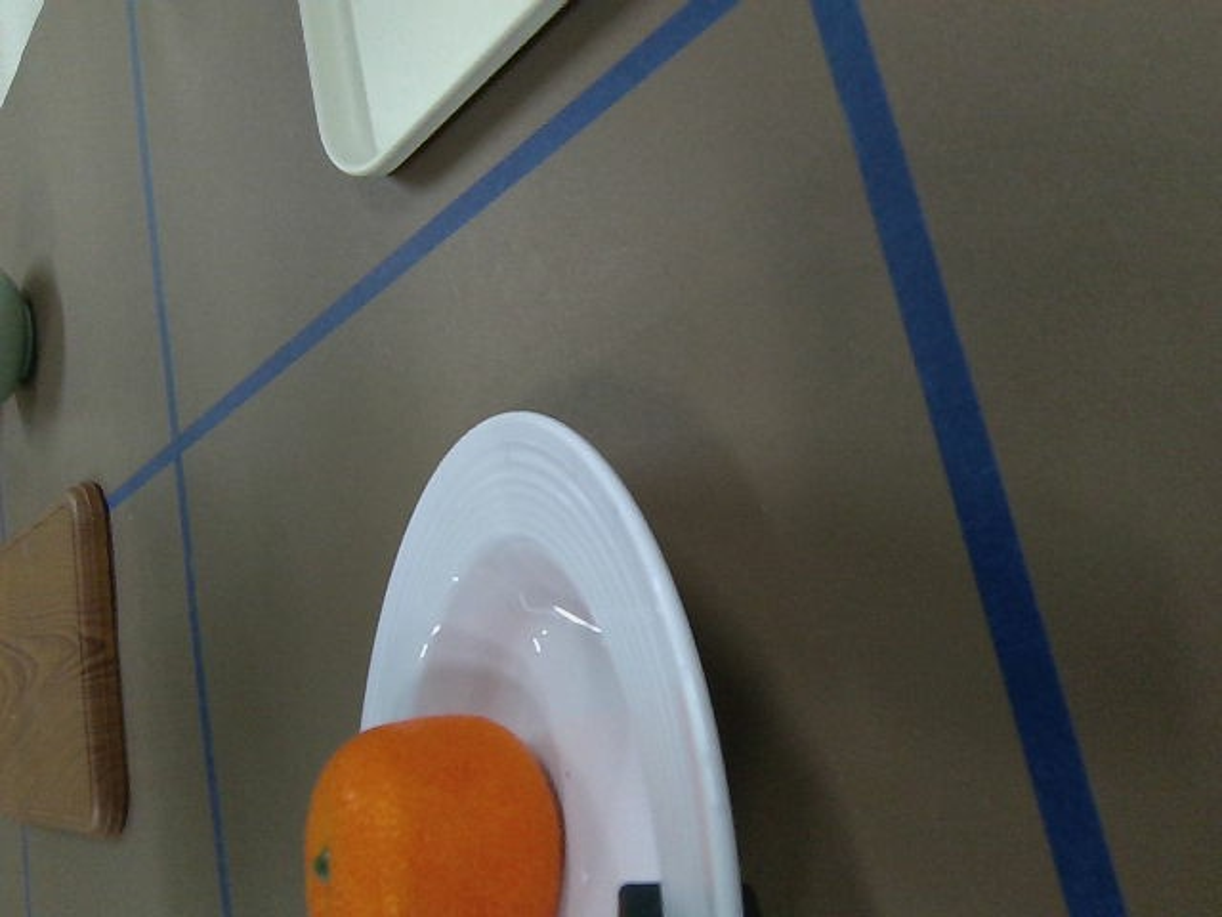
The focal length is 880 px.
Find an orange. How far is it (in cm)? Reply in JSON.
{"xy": [434, 816], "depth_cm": 19.4}
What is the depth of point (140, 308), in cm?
50.7
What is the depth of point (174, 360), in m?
0.468
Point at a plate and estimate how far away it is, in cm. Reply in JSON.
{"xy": [531, 612], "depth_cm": 21.8}
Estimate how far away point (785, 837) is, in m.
0.199
